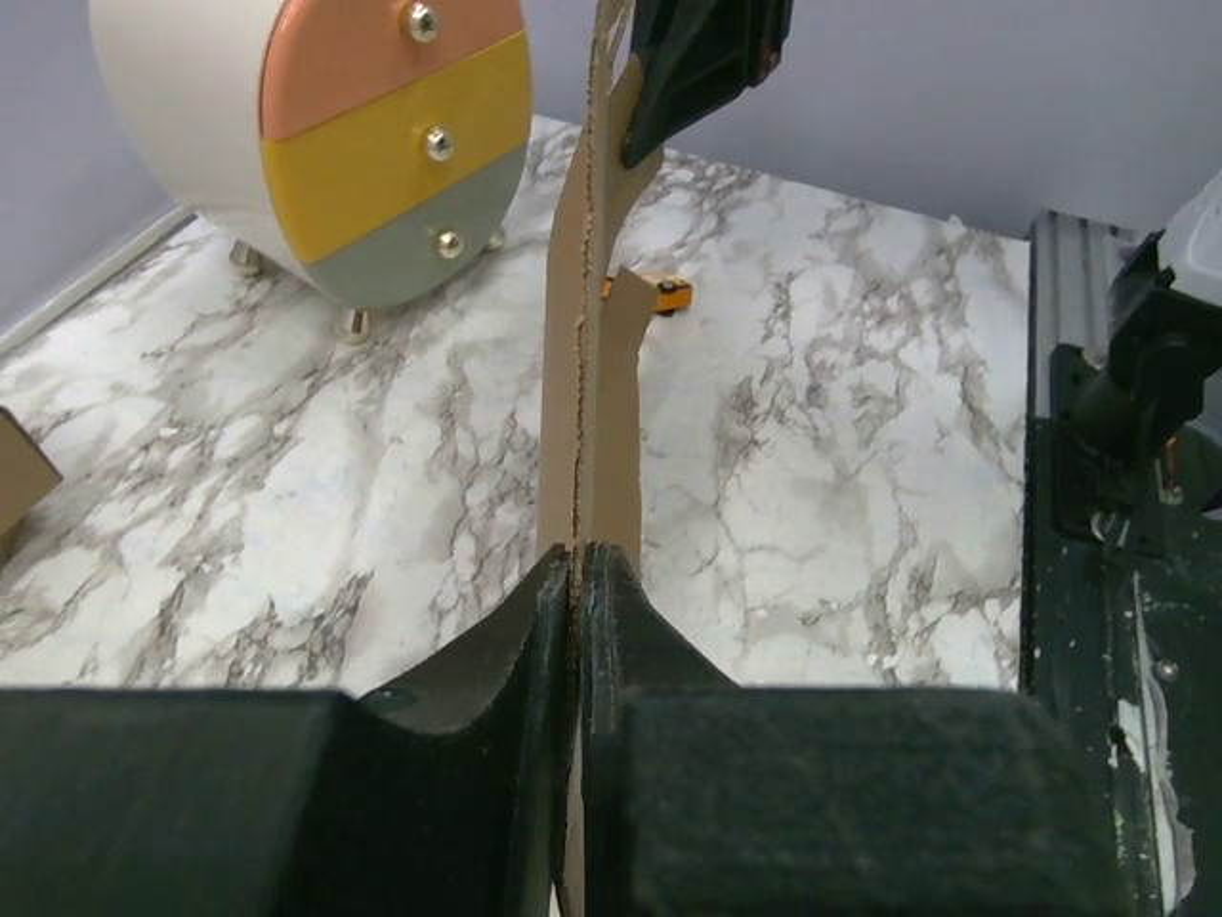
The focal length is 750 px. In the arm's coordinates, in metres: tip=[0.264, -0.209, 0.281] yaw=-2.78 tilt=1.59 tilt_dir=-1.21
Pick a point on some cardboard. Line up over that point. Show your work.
Cardboard: at (27, 472)
Where the gripper would land: (576, 877)
Offset right in the image ≈ -0.305 m
Offset up in the image ≈ 0.181 m
Image right, in the arm's axes = (cos(yaw), sin(yaw)) = (cos(-2.78), sin(-2.78)) = (-0.935, -0.354)
Image up, in the arm's axes = (-sin(yaw), cos(yaw)) = (0.354, -0.935)
Move = offset right × image right + offset up × image up = -0.305 × (-0.935, -0.354) + 0.181 × (0.354, -0.935) = (0.349, -0.061) m
New position = tip + move = (0.264, -0.209) + (0.349, -0.061) = (0.613, -0.270) m
Distance to move = √(0.349² + (-0.061)²) = 0.354 m
Already lined up (within 0.02 m)? 0.354 ≥ 0.02, so no
